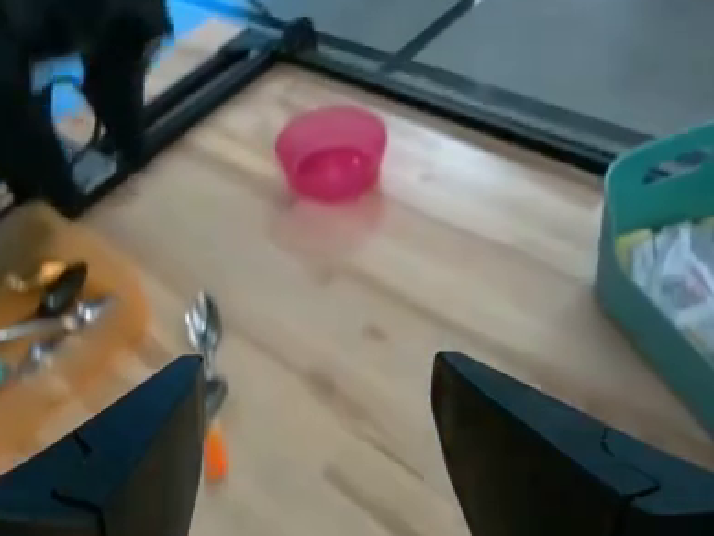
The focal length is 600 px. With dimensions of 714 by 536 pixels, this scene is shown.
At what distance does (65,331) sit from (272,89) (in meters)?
0.413

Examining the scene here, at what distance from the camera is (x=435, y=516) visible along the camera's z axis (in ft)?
1.415

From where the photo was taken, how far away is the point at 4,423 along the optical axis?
49.3 cm

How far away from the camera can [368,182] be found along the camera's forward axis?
639mm

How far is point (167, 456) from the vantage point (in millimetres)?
77

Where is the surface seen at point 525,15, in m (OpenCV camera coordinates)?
(0.653, -0.991, 2.488)

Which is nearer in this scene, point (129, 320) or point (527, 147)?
point (129, 320)

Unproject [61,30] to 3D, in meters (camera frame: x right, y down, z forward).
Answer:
(-0.164, -0.133, 0.318)

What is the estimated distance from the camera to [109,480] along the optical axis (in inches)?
2.36

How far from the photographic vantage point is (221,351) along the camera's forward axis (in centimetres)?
52.9

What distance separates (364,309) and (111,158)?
14.61 inches

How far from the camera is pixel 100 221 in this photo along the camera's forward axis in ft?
2.128

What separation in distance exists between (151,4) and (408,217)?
342 mm

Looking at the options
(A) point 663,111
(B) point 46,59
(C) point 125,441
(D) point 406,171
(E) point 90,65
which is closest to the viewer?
(C) point 125,441

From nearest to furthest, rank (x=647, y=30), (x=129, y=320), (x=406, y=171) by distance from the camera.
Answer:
(x=129, y=320)
(x=406, y=171)
(x=647, y=30)

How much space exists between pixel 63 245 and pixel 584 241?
0.524 metres

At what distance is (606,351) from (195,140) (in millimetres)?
507

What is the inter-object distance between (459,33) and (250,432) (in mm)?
2294

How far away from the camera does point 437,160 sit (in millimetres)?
668

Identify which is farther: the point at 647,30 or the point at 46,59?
the point at 647,30

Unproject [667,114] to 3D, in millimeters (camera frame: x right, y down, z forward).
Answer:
(979, -488, 2071)

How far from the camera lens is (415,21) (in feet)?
8.209
